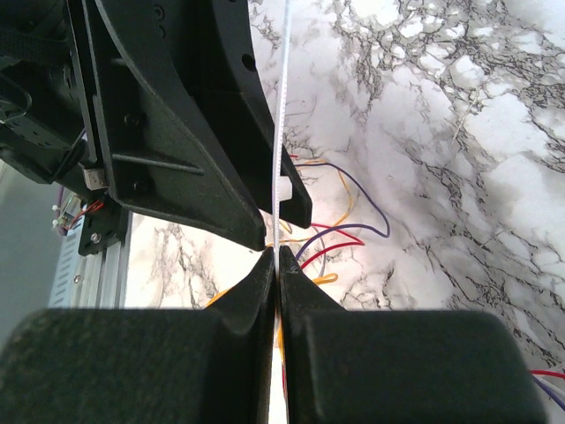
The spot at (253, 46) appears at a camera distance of 18.6 in.
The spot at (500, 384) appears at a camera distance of 1.2 in.
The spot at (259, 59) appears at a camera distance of 17.7 in.
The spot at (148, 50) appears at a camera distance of 4.8 in.
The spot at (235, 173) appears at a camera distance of 5.0 in.
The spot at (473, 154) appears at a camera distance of 9.8 in.
